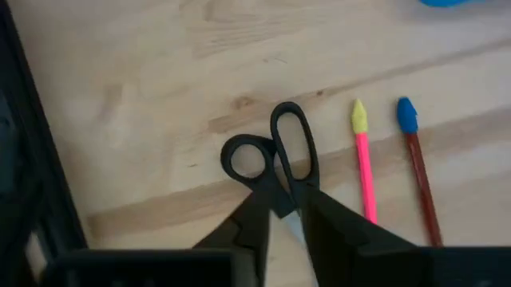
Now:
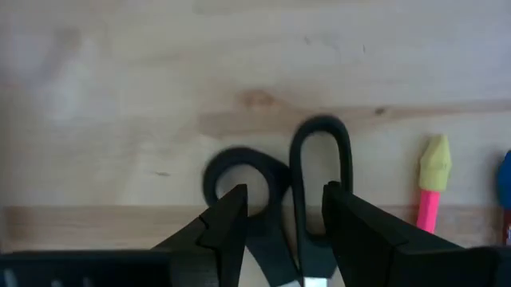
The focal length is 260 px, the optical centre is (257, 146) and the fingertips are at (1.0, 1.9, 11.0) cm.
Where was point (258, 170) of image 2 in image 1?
[254, 145]
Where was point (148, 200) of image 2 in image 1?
[186, 186]
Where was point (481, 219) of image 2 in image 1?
[397, 144]
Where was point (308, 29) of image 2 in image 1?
[263, 54]
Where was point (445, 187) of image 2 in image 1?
[367, 129]
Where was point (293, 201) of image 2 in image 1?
[281, 161]
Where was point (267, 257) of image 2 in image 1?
[273, 201]
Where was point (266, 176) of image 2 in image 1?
[260, 148]
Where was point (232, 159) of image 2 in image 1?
[237, 143]
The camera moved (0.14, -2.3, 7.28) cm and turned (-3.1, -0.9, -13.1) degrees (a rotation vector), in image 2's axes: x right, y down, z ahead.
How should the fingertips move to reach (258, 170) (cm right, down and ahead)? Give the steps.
In image 1: (254, 145)
Lens distortion: small
Without the rotation = (254, 145) rotated by (3.1, 0.9, 13.1) degrees = (260, 131)
Parallax in y = 131 − 170 = -39 px
Pixels from centre = 131 − 146 = -15 px
Depth = (focal length × move down − pixels from centre × move ahead) / parallax = (260 × (-2.3) − (-15) × 7.28) / (-39) = (-598 − (-109.2)) / (-39) = -488.8 / (-39) = 12.5 cm
Right of the camera = (x − centre x) × depth / focal length = (258 − 257) × 12.5 / 260 = 0.0 cm
Down from the camera = (y − centre y) × depth / focal length = (170 − 146) × 12.5 / 260 = 1.2 cm
Offset = (right, down, depth) − fingertips = (0.0, 1.2, 12.5) − (1.0, 1.9, 11.0) = (-1.0, -0.7, 1.5) cm
Would the fingertips close on that exact spot? no
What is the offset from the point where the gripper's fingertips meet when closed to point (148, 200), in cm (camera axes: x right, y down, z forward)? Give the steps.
In image 1: (186, 186)
Lens distortion: small
Without the rotation = (186, 186) rotated by (3.1, 0.9, 13.1) degrees = (185, 155)
Parallax in y = 155 − 200 = -45 px
Pixels from centre = 155 − 146 = 9 px
Depth = (focal length × move down − pixels from centre × move ahead) / parallax = (260 × (-2.3) − 9 × 7.28) / (-45) = (-598 − 65.52) / (-45) = -663.52 / (-45) = 14.7 cm
Right of the camera = (x − centre x) × depth / focal length = (148 − 257) × 14.7 / 260 = -6.2 cm
Down from the camera = (y − centre y) × depth / focal length = (200 − 146) × 14.7 / 260 = 3.1 cm
Offset = (right, down, depth) − fingertips = (-6.2, 3.1, 14.7) − (1.0, 1.9, 11.0) = (-7.2, 1.2, 3.7) cm
Would the fingertips close on that exact spot? no
